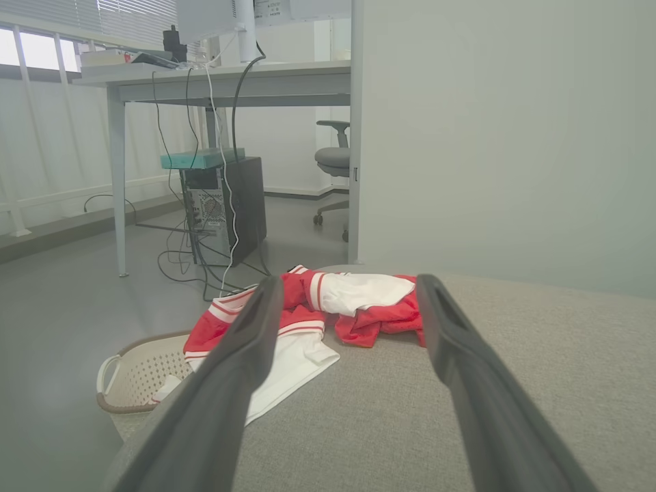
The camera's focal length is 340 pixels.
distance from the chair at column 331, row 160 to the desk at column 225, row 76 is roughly 1.13m
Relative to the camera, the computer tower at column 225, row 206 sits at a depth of 1.47m.
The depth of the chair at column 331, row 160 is 2.08m.
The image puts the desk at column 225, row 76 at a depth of 0.99m.
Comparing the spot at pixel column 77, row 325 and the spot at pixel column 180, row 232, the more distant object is the spot at pixel column 180, row 232.
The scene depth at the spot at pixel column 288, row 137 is 3.12m.
